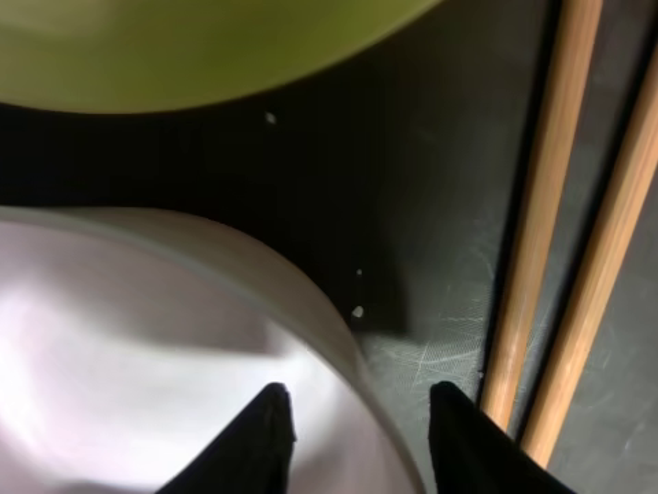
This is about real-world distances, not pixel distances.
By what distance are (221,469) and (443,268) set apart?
0.064 meters

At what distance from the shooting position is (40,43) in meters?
0.091

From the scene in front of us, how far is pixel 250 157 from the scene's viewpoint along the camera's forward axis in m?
0.098

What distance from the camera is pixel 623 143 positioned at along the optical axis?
92 millimetres

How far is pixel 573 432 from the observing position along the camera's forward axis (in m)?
0.116

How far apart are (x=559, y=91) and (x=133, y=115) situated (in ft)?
0.291

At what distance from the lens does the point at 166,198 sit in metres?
0.102

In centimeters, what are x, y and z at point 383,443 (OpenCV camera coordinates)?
(1.3, 4.6, 10.3)

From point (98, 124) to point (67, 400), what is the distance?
72 mm

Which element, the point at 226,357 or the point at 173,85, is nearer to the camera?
the point at 173,85

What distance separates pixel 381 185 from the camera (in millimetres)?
98

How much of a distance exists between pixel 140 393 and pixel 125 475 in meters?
0.030

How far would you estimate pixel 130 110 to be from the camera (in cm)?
8.9

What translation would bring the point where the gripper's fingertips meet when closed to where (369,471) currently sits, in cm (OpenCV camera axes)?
(0.5, 2.1, 1.3)

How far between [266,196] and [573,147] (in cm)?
6.8

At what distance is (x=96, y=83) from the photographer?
3.54 inches

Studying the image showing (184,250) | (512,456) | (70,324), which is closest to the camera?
(512,456)

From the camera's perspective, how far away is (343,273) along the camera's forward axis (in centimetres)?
10.5

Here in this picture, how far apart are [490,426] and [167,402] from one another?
8.3cm

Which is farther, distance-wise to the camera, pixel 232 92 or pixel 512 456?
pixel 232 92

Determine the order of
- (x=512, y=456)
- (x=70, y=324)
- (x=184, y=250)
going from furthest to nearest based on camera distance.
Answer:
(x=70, y=324), (x=184, y=250), (x=512, y=456)

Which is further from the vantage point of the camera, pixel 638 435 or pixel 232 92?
pixel 638 435

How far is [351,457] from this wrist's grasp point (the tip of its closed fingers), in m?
0.026

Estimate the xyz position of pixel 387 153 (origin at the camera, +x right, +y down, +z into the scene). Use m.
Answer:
(0.013, -0.020, 0.096)

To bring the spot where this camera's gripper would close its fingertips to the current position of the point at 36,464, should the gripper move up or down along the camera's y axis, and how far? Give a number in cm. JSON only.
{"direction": "down", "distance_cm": 2.5}

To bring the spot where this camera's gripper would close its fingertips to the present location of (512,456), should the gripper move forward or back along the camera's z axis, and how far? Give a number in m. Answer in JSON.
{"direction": "back", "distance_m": 0.032}

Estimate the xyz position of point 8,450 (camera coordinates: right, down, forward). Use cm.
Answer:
(-8.5, 5.4, 12.2)
